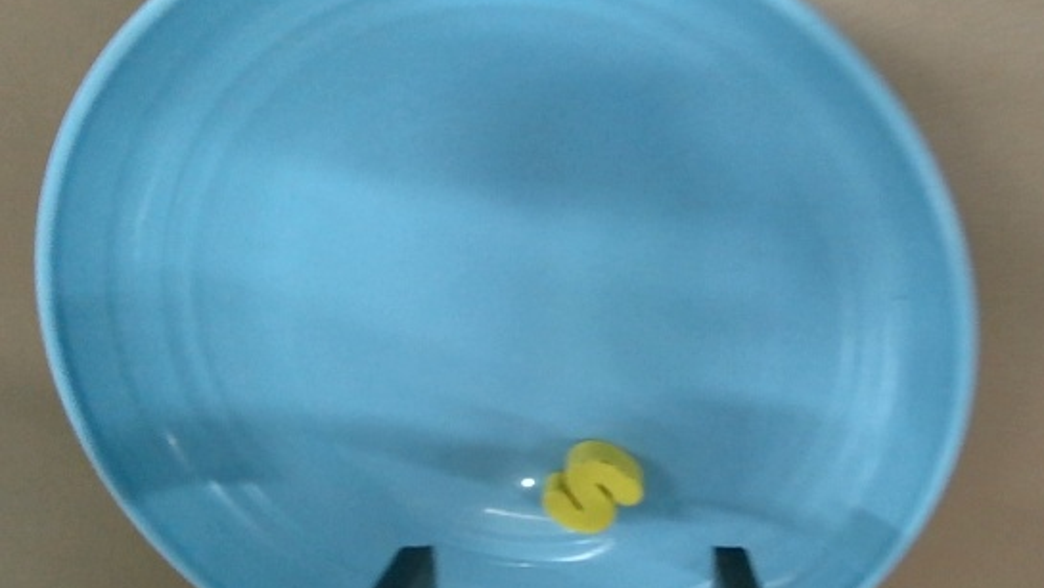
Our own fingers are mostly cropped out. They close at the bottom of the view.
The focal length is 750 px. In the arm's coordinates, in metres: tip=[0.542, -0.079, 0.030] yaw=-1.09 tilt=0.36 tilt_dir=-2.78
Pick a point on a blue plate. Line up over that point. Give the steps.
Blue plate: at (290, 217)
Going straight down, the gripper lands at: (581, 506)
Offset right in the picture ~ -0.063 m
Offset up in the picture ~ 0.074 m
Picture right, in the arm's axes = (cos(yaw), sin(yaw)) = (cos(-1.09), sin(-1.09)) = (0.462, -0.887)
Picture up, in the arm's axes = (-sin(yaw), cos(yaw)) = (0.887, 0.462)
Move = offset right * picture right + offset up * picture up = -0.063 * (0.462, -0.887) + 0.074 * (0.887, 0.462) = (0.037, 0.090) m
New position = tip + move = (0.542, -0.079) + (0.037, 0.090) = (0.579, 0.011) m
Distance to move = sqrt(0.037**2 + 0.090**2) = 0.097 m
Lined up before moving (within 0.02 m)? 0.097 >= 0.02, so no
